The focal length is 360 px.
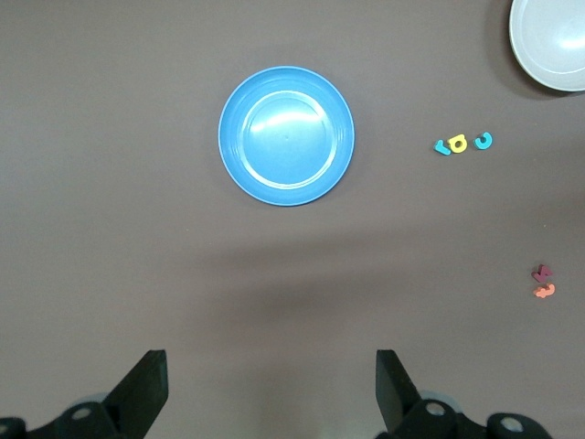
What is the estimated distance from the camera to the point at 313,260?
0.570m

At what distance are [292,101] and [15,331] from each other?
0.598 metres

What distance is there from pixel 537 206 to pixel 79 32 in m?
0.741

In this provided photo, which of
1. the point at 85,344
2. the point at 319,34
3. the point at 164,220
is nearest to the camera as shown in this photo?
the point at 319,34

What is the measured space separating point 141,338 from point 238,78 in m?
0.452

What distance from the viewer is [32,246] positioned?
56.9 cm

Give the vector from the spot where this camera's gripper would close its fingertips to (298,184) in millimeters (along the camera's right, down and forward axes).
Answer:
(15, -122, 379)

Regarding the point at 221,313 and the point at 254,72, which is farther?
the point at 221,313

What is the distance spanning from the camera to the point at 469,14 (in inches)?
19.92

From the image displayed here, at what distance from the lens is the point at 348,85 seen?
0.524 m

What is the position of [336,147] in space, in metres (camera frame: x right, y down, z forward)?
(0.062, -0.113, 0.531)

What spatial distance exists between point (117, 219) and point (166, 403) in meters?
0.331

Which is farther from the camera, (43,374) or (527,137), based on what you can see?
(43,374)

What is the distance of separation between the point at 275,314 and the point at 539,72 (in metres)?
0.538

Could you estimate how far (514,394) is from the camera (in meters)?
0.608

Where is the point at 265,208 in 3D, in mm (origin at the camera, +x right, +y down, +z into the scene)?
(-47, -23, 556)

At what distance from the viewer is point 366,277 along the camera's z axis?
574 millimetres

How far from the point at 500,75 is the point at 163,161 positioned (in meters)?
0.523

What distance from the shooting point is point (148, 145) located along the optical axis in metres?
0.540

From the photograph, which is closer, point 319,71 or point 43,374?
point 319,71

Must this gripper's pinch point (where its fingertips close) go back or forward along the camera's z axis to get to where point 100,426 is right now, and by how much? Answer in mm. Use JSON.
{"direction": "back", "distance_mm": 67}

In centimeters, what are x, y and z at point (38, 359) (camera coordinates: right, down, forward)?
(-44.1, 23.4, 60.3)

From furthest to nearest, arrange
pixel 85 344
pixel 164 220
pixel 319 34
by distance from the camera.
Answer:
pixel 85 344
pixel 164 220
pixel 319 34

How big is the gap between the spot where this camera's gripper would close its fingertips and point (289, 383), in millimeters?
492

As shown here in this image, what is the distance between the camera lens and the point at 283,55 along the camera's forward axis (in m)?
0.517

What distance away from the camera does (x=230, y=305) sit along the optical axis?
584 mm

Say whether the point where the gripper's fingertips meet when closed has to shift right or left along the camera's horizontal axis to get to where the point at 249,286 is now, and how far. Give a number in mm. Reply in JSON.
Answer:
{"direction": "left", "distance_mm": 64}
